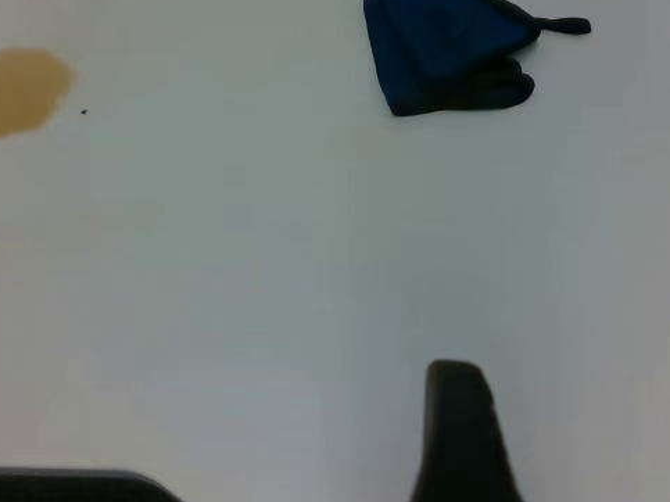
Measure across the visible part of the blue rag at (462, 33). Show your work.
Actual size ≈ 16.0 cm
Edges: (370, 40), (589, 24)
Size in pixels = √((589 − 370)² + (40 − 24)²) = 220 px
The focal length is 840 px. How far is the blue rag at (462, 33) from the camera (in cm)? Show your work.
Distance = focal length × actual size / size in pixels = 840 × 16.0 / 220 = 61.1 cm
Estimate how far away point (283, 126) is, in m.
0.58
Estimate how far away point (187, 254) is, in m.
0.53
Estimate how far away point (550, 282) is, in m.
0.51
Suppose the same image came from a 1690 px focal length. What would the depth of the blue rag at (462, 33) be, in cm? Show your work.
Distance = focal length × actual size / size in pixels = 1690 × 16.0 / 220 = 122.9 cm
